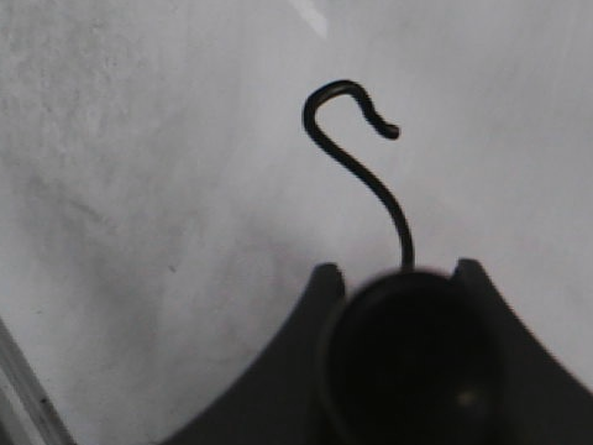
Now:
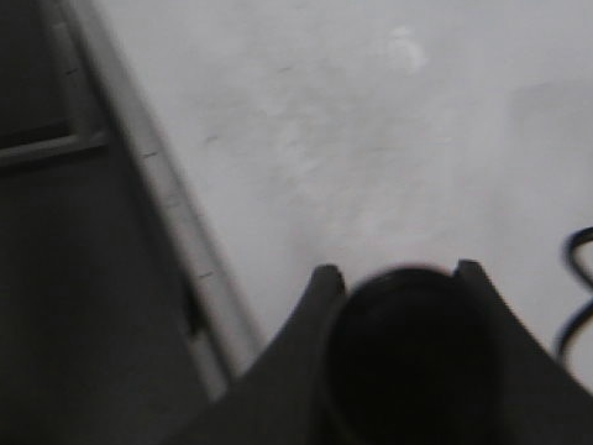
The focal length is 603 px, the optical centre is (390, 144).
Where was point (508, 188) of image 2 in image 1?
[248, 48]
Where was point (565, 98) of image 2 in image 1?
out of view
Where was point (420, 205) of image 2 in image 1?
[154, 84]
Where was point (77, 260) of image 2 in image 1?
out of view
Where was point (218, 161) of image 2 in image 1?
out of view
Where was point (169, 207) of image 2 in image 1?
out of view
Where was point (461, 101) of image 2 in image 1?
out of view
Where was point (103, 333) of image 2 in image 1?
out of view
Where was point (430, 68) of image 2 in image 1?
out of view
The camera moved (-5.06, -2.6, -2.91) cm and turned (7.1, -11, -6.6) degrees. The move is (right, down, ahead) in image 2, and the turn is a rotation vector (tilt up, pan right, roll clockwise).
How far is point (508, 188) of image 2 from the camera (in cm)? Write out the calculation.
In image 1: (248, 48)
Lens distortion: small
Corrected for the turn = (248, 48) rotated by (-7.1, 11, 6.6) degrees = (374, 116)
Disparity in x = 374 − 508 = -134 px
Pixels from centre = 374 − 390 = -16 px
Depth = (focal length × move right − pixels from centre × move ahead) / disparity = (603 × (-5.06) − (-16) × (-2.91)) / (-134) = (-3051.18 − 46.56) / (-134) = -3097.74 / (-134) = 23.1 cm
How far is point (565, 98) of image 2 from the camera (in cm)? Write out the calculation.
In image 1: out of view, so can't triangulate
Estimated depth ≈ 23.1 cm
